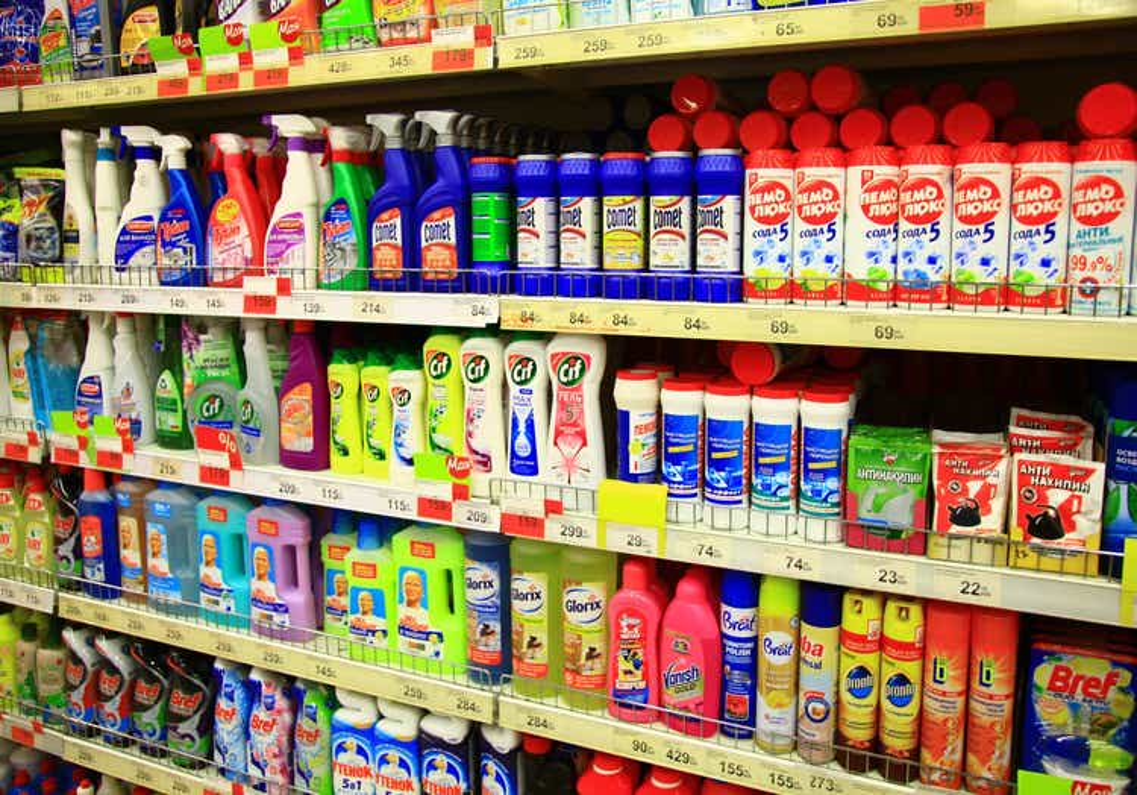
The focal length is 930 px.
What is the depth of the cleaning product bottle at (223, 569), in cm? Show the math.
Opposite edges: (223, 494), (221, 624)
Physical size ≈ 30.9 cm
Size in the image = √((223 - 221)² + (624 - 494)²) = 130 px
Distance = focal length · physical size / size in the image = 930 · 30.9 / 130 = 221.1 cm
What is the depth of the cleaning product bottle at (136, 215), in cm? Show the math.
Opposite edges: (145, 126), (136, 285)
Physical size ≈ 37.8 cm
Size in the image = √((145 - 136)² + (285 - 126)²) = 159 px
Distance = focal length · physical size / size in the image = 930 · 37.8 / 159 = 221.1 cm
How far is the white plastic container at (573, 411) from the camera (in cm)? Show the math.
Opposite edges: (577, 334), (577, 488)
Physical size ≈ 28.9 cm
Size in the image = 488 - 334 = 154 px
Distance = focal length · physical size / size in the image = 930 · 28.9 / 154 = 174.5 cm
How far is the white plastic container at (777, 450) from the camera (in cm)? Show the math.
Opposite edges: (776, 382), (774, 537)
Physical size ≈ 26.5 cm
Size in the image = √((776 - 774)² + (537 - 382)²) = 155 px
Distance = focal length · physical size / size in the image = 930 · 26.5 / 155 = 159.0 cm
